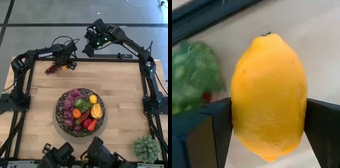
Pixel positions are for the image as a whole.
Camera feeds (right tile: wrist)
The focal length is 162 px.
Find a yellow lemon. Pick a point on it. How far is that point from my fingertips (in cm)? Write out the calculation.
Where the fingertips would meet: at (268, 108), depth ≈ 11.0 cm
Yellow lemon: at (269, 96), depth ≈ 8.5 cm
Ahead = object depth - fingertip depth = 8.5 - 11.0 = -2.5 cm
Right of the fingertips ≈ -0.2 cm
Down from the fingertips ≈ -1.1 cm
Total distance = sqrt(ahead^2 + right^2 + down^2) = sqrt((-2.5)^2 + (-0.2)^2 + (-1.1)^2) = 2.7 cm
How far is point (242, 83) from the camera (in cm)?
8.8
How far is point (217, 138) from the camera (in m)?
0.078
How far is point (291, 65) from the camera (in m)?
0.087
